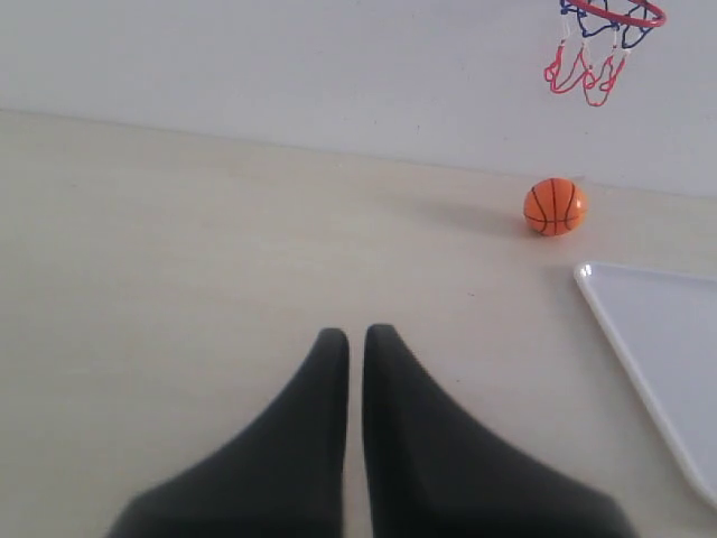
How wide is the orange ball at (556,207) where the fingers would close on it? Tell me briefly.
The orange ball at (556,207): about 2.4 in.
